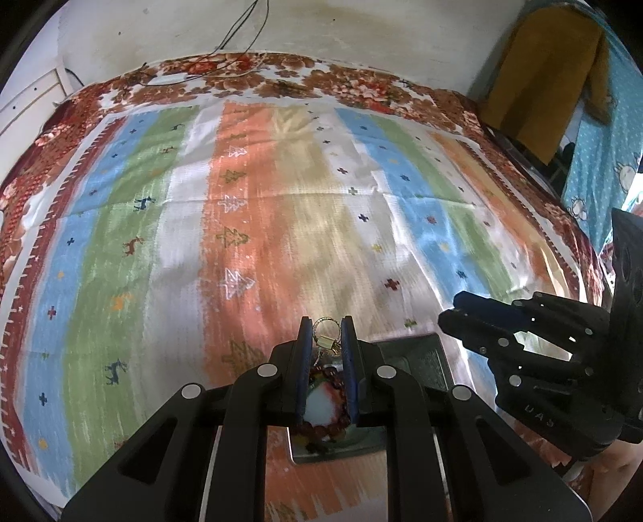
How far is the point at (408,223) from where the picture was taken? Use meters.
0.389m

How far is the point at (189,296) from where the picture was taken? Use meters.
0.234m

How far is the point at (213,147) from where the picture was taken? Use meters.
0.395m

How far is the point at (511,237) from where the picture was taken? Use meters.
0.479m

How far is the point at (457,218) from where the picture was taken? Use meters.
0.449m

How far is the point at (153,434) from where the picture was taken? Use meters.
0.044m

